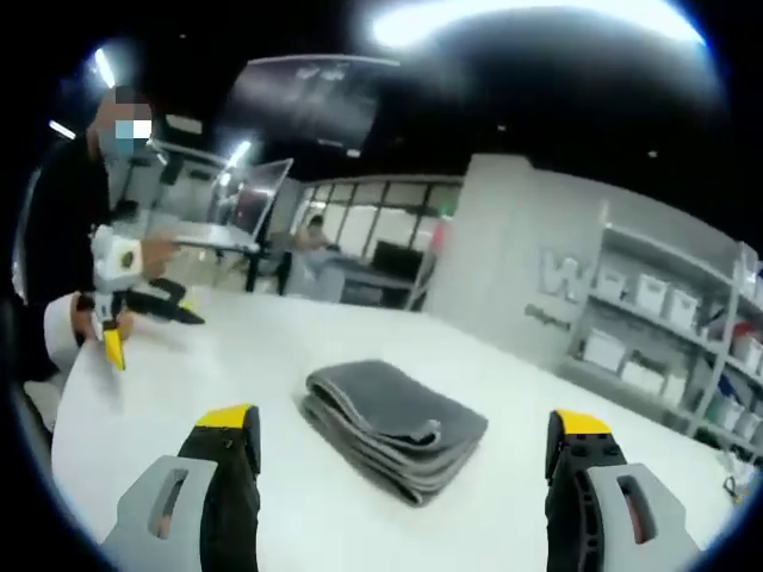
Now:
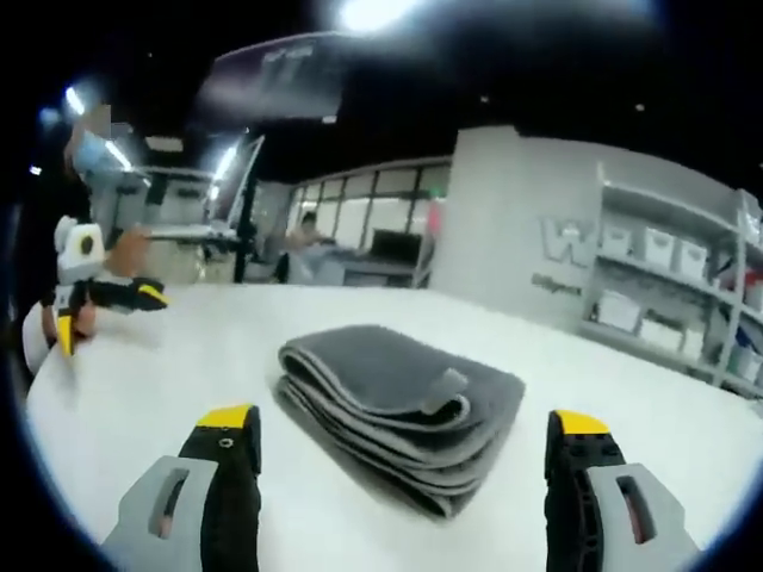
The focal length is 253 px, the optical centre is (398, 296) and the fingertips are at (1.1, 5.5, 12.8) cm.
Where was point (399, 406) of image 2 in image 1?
[396, 431]
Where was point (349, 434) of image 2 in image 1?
[360, 444]
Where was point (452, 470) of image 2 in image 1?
[424, 475]
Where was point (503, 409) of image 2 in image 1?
[467, 438]
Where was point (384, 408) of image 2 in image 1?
[386, 430]
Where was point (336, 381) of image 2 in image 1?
[353, 407]
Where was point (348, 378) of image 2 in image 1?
[363, 406]
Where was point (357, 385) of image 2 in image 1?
[368, 411]
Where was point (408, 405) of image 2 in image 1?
[402, 431]
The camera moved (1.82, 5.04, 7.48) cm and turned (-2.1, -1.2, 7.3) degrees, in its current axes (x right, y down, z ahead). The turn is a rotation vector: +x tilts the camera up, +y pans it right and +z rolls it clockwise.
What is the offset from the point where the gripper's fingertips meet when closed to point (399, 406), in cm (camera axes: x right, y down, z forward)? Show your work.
In image 1: (396, 431)
Lens distortion: too large to triangulate
Depth ≈ 14.7 cm
Right of the camera ≈ 0.1 cm
Down from the camera ≈ 6.9 cm
Offset = (right, down, depth) - fingertips = (0.1, 6.9, 14.7) - (1.1, 5.5, 12.8) = (-1.0, 1.4, 1.9) cm
Between the fingers? no
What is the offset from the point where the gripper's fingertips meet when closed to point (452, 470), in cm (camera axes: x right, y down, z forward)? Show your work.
In image 1: (424, 475)
Lens distortion: too large to triangulate
Depth ≈ 12.3 cm
Right of the camera ≈ 3.2 cm
Down from the camera ≈ 10.4 cm
Offset = (right, down, depth) - fingertips = (3.2, 10.4, 12.3) - (1.1, 5.5, 12.8) = (2.1, 4.9, -0.5) cm
Between the fingers? no
